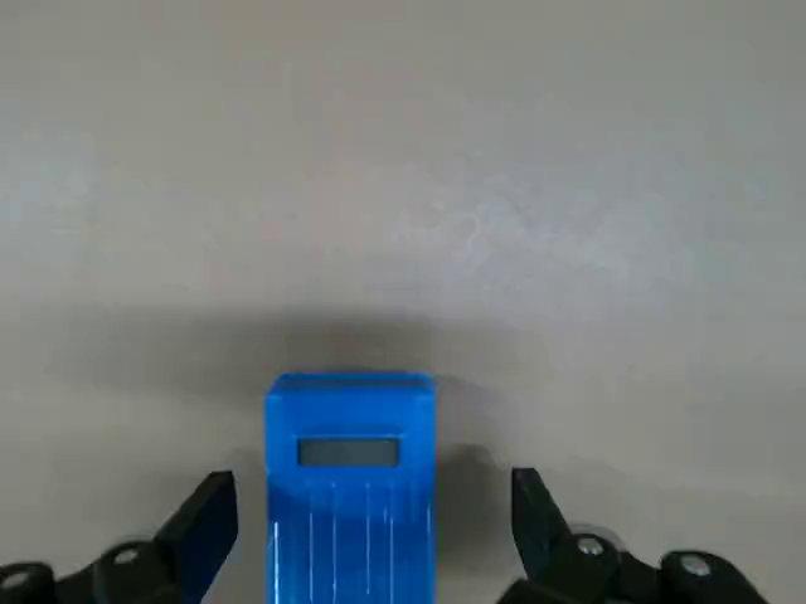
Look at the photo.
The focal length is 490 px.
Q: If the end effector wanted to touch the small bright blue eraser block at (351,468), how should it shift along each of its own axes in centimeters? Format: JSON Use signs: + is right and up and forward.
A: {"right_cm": -0.7, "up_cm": 0.6, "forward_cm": -0.9}
